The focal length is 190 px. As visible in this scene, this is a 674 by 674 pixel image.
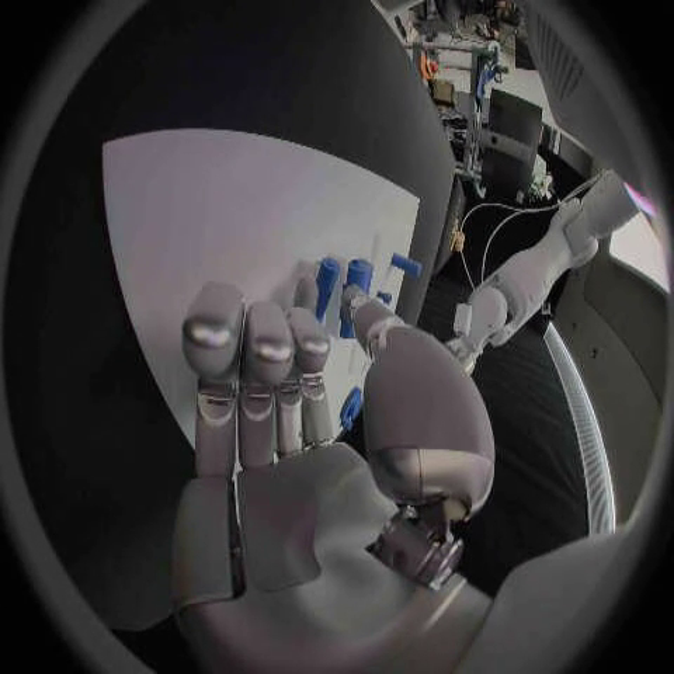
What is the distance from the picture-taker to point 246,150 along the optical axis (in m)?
0.074

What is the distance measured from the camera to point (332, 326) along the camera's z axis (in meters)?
0.197

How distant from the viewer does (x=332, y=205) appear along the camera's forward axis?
0.445ft

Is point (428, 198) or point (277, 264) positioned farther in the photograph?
point (428, 198)

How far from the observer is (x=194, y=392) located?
102 millimetres

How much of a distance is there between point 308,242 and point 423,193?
0.976ft

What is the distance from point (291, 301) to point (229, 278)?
0.052 metres

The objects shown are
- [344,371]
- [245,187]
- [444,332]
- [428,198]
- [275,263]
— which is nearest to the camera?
[245,187]

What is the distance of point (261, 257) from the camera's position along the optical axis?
0.109 m

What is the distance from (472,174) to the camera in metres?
0.766

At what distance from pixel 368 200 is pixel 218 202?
0.462 feet

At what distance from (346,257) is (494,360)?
78.97 inches

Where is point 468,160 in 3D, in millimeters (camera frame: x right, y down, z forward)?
(804, -825, 757)

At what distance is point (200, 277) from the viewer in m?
0.083

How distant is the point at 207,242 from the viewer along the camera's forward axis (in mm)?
79

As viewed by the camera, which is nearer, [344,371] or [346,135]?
[346,135]

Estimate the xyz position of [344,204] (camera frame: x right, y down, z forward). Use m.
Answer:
(0.011, -0.089, 0.145)

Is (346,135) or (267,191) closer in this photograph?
(267,191)

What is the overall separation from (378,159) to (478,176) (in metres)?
1.155

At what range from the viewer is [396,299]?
36.2 cm

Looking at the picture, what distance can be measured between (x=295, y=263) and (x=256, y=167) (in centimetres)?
6.0

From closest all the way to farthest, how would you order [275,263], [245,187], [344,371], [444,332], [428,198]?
[245,187] → [275,263] → [344,371] → [428,198] → [444,332]

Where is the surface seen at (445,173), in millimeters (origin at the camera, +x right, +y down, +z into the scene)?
(309, -351, 385)
